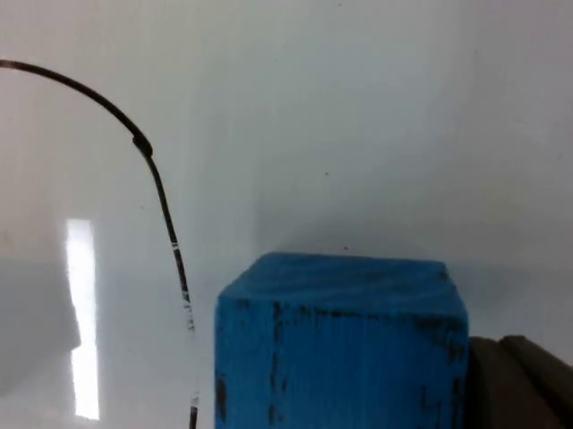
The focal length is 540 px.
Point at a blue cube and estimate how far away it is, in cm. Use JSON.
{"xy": [340, 343], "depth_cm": 10.3}
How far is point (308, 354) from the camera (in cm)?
10.5
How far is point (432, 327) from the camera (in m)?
0.098
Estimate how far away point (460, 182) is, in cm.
14.3
